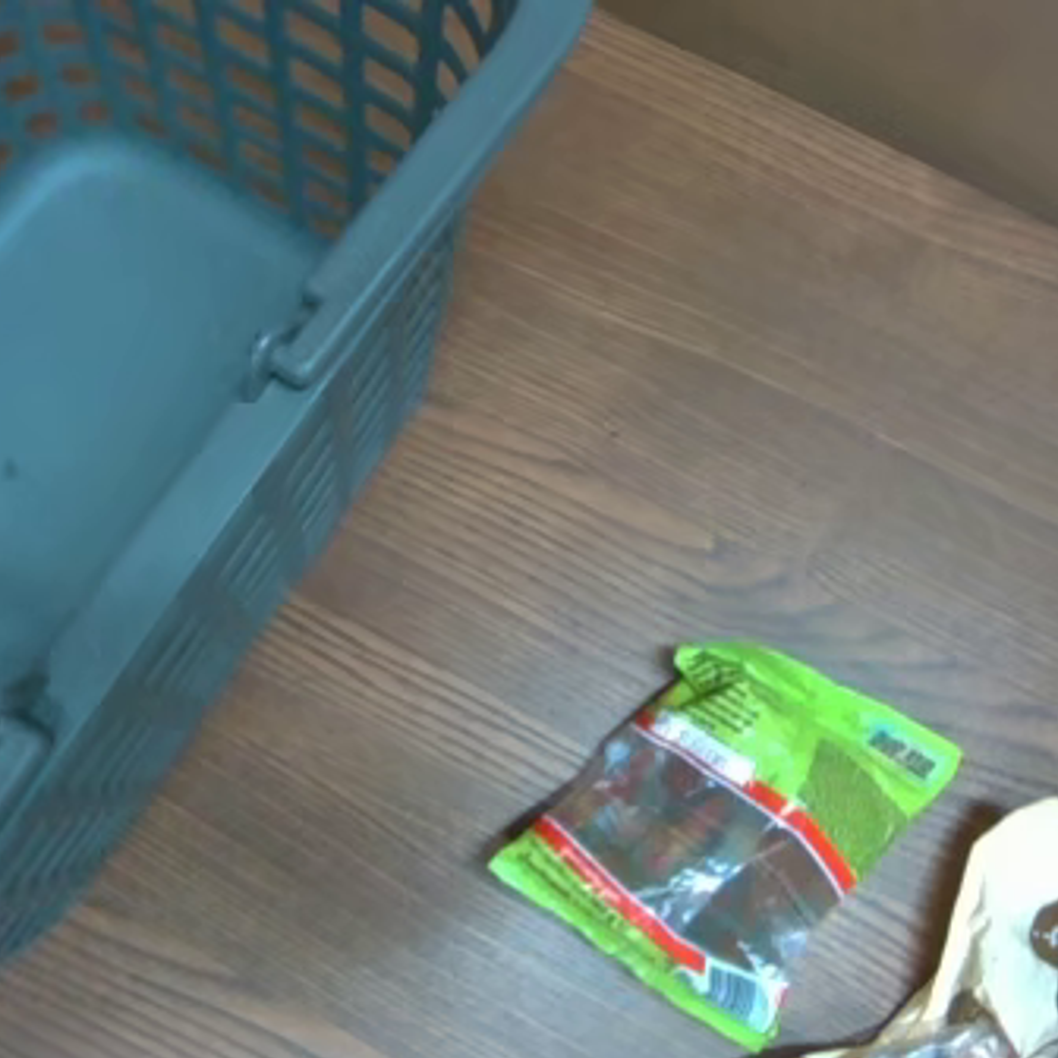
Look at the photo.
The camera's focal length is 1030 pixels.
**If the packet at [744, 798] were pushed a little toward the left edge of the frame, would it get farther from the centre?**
No.

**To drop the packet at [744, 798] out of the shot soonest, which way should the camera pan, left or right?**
Left.

